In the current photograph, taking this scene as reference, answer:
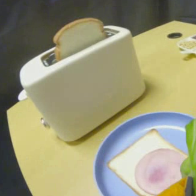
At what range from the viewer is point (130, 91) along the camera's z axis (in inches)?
16.29

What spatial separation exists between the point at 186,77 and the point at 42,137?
0.40m

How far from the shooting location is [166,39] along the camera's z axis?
0.66 m

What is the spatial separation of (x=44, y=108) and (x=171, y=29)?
25.15 inches

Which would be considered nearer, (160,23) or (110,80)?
(110,80)

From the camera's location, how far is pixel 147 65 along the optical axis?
559mm

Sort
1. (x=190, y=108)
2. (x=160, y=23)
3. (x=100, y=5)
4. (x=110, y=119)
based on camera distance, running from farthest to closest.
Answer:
(x=160, y=23), (x=100, y=5), (x=110, y=119), (x=190, y=108)

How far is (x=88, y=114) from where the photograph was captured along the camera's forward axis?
38.9cm

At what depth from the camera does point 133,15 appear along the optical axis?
881 mm

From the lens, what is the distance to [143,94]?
0.46 m

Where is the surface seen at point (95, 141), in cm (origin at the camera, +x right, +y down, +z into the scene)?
(-0.9, 9.7, 40.2)

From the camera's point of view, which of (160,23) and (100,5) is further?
(160,23)

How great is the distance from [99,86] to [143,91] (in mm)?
123

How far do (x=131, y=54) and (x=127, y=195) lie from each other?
0.28 m

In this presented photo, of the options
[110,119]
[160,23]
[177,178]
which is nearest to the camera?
[177,178]

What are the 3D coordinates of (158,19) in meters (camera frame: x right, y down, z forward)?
(0.270, -0.472, 0.924)

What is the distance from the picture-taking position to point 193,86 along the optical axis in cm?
41.2

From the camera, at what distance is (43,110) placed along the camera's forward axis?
1.147ft

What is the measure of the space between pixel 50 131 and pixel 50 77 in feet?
0.70

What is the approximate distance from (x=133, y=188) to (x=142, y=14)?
2.939 ft

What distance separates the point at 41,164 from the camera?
418 mm

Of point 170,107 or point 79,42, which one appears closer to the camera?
point 79,42

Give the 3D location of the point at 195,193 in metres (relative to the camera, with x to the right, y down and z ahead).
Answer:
(0.057, 0.075, 0.105)
